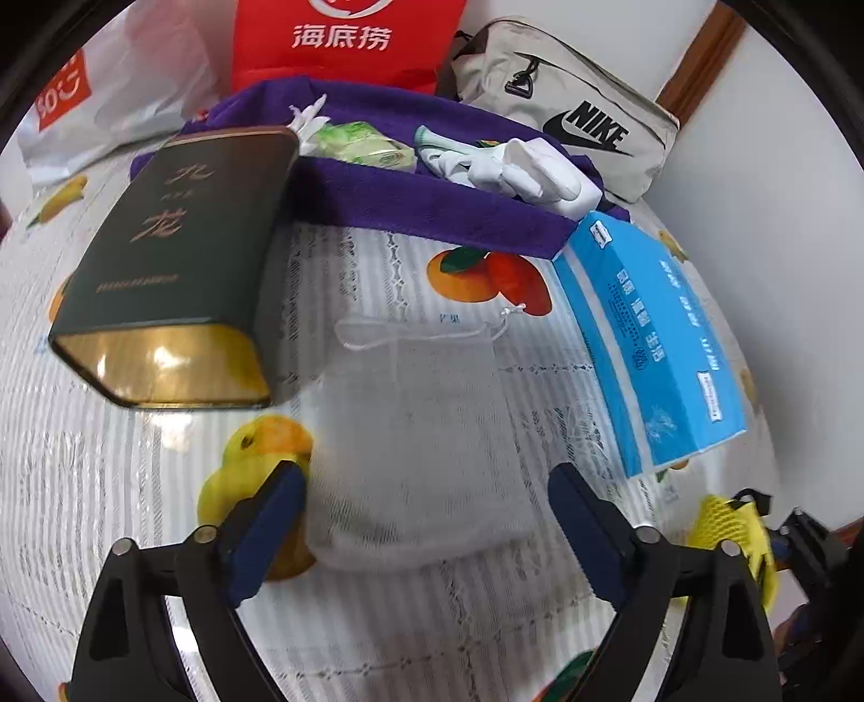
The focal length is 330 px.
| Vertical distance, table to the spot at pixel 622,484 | 0.0 centimeters |
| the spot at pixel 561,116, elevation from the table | 7.0 centimeters |
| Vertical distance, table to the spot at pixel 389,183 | 3.3 centimeters |
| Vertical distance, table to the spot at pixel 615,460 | 0.0 centimeters |
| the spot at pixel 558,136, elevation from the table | 4.4 centimeters |
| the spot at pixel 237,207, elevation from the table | 6.2 centimeters |
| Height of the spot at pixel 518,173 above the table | 4.7 centimeters |
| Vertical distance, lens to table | 12.6 centimeters |
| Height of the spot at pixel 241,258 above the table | 6.0 centimeters |
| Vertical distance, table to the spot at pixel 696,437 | 5.2 centimeters |
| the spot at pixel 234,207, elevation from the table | 6.2 centimeters |
